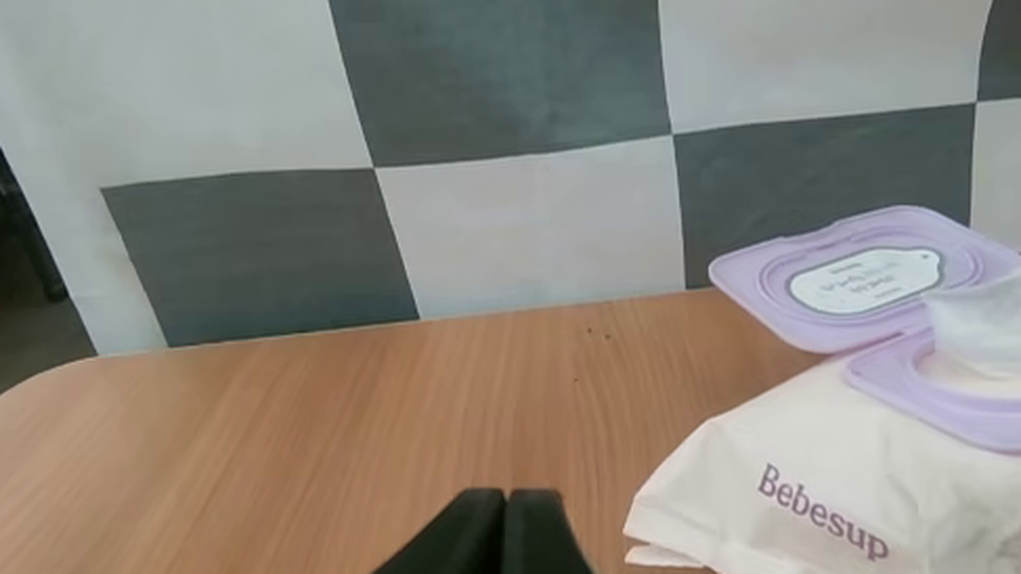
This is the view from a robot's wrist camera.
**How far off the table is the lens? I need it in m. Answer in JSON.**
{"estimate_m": 0.220}

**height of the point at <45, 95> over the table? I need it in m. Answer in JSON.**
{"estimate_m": 0.147}

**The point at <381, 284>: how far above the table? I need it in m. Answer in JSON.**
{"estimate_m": 0.020}

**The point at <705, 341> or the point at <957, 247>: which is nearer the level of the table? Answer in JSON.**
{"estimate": "point at <705, 341>"}

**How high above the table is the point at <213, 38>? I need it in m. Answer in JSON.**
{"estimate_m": 0.162}

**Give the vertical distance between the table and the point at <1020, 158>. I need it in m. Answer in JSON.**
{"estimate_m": 0.047}

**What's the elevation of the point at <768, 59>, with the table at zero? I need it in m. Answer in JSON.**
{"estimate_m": 0.114}

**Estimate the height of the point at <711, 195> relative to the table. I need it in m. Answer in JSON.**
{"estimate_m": 0.047}

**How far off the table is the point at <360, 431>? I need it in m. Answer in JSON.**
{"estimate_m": 0.000}

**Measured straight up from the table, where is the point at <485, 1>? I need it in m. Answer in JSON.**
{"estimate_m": 0.160}

